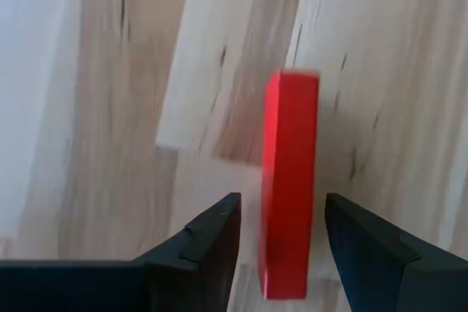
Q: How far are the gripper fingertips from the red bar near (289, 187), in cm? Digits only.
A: 2.6
